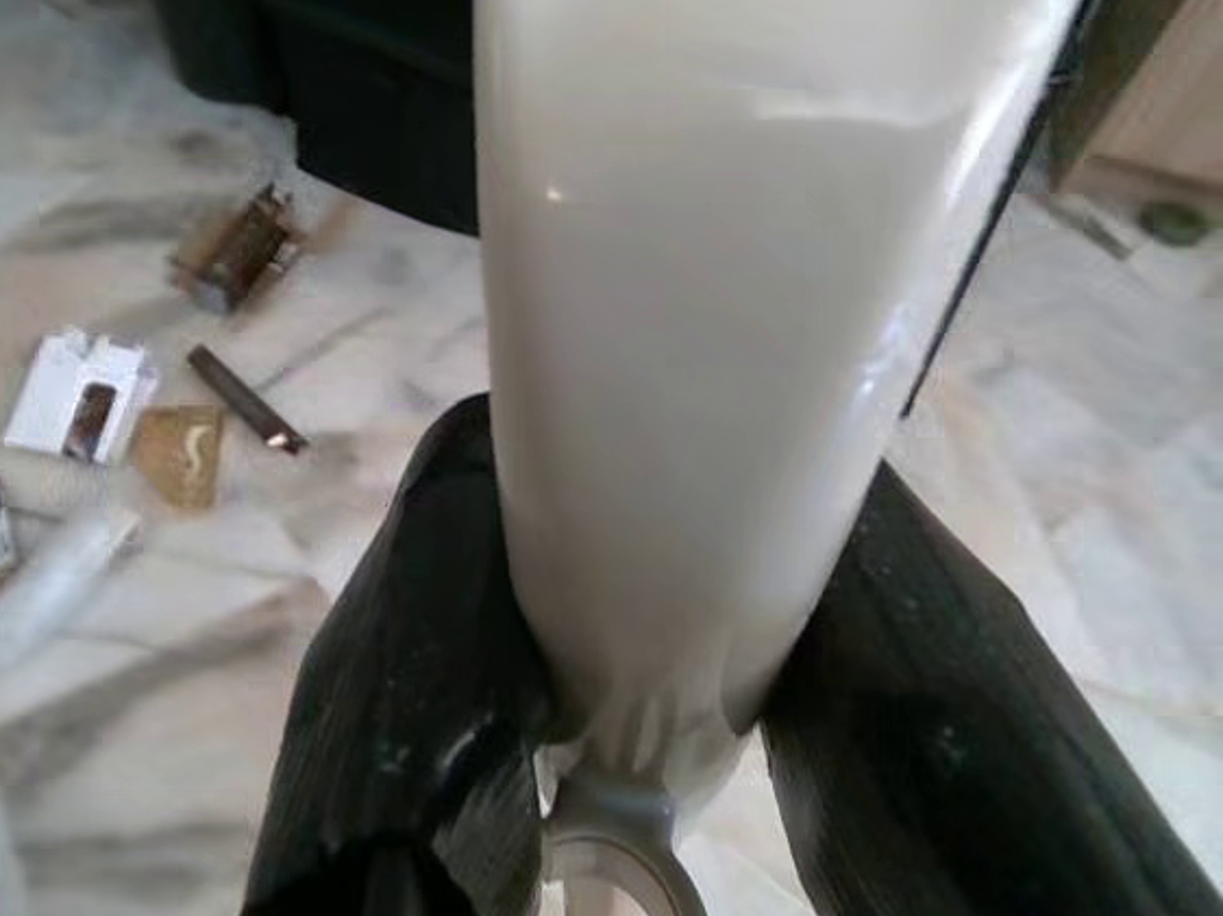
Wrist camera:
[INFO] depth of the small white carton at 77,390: 0.932 m
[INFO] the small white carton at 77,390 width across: 0.127 m
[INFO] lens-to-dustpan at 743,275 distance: 0.064 m
